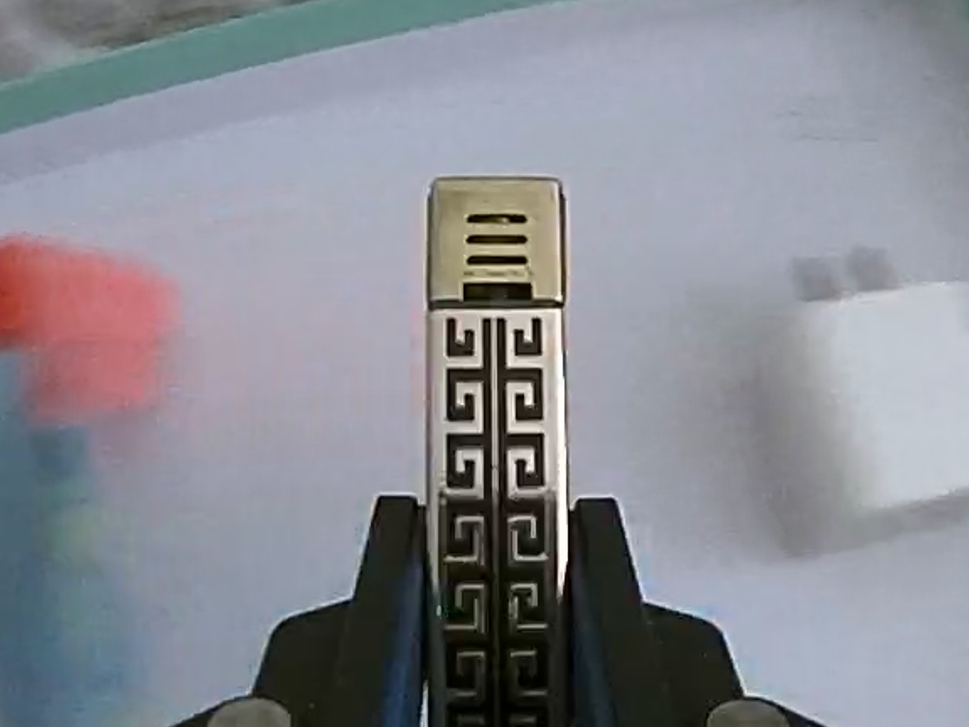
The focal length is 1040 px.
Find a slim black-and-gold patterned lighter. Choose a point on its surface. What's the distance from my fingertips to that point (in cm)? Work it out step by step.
Where the fingertips would meet: at (492, 541), depth ≈ 12.9 cm
Slim black-and-gold patterned lighter: at (496, 235), depth ≈ 11.7 cm
Ahead = object depth − fingertip depth = 11.7 − 12.9 = -1.2 cm
Right of the fingertips ≈ 0.0 cm
Down from the fingertips ≈ -3.9 cm
Distance = √(ahead² + right² + down²) = √((-1.2)² + 0.0² + (-3.9)²) = 4.1 cm
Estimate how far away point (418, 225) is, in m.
0.227
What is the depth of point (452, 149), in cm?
23.8
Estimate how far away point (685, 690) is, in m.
0.085
